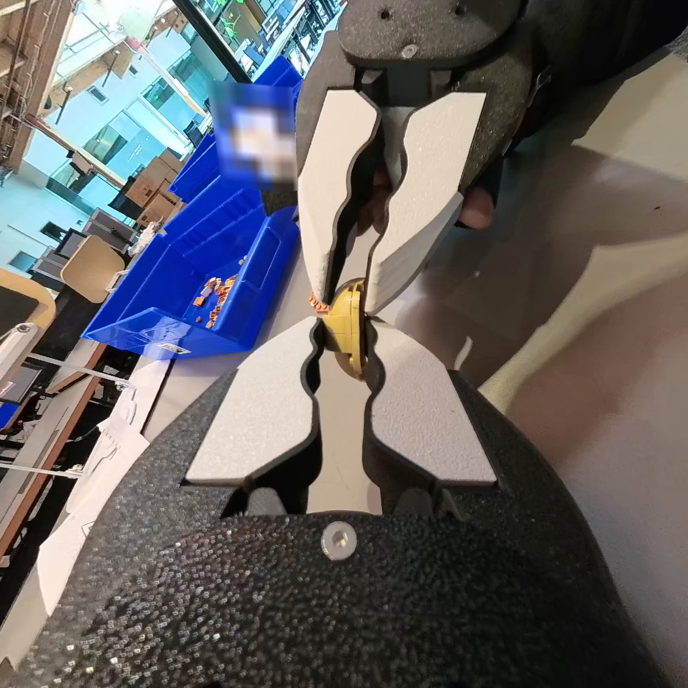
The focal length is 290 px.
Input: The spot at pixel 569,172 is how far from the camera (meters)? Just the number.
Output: 0.180
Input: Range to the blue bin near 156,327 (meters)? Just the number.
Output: 0.288
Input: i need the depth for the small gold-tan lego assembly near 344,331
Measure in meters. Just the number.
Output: 0.121
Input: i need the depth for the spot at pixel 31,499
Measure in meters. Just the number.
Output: 1.121
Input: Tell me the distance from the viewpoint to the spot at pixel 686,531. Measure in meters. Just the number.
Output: 0.093
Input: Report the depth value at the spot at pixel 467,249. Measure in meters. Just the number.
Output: 0.201
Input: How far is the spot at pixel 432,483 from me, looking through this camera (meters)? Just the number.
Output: 0.062
